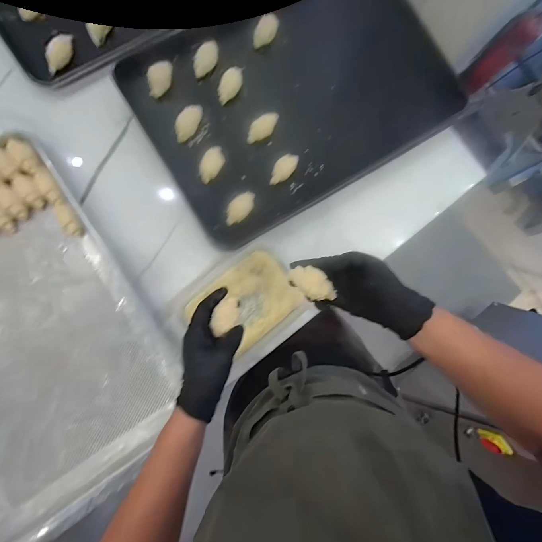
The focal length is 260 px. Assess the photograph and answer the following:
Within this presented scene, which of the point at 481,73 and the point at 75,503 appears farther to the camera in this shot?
the point at 481,73

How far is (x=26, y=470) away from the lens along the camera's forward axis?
444 millimetres

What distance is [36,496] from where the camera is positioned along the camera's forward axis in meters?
0.432

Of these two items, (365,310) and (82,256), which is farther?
(82,256)

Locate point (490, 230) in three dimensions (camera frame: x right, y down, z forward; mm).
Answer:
(1175, -216, 1412)

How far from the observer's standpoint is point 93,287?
1.561ft

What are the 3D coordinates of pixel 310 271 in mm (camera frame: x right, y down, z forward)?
(54, 0, 361)

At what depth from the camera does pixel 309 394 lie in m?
0.383

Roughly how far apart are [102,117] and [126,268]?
332 mm

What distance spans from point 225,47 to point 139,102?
20.6 cm

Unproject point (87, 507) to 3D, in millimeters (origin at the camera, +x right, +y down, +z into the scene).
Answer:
(-291, 376, 420)

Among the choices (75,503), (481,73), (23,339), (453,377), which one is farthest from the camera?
(481,73)

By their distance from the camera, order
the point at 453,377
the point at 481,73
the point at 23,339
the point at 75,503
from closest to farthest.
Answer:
the point at 453,377, the point at 75,503, the point at 23,339, the point at 481,73

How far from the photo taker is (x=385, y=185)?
0.564 meters

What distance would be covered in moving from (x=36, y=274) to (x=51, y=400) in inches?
8.78

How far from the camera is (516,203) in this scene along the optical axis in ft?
5.073

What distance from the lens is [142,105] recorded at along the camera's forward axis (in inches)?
19.08

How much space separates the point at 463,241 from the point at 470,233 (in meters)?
0.051

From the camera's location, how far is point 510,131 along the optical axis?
1.364 meters

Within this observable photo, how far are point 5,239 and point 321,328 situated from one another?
0.607 metres

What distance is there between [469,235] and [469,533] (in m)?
1.527

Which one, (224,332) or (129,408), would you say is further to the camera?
(129,408)

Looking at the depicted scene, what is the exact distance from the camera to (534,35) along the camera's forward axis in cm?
122.3
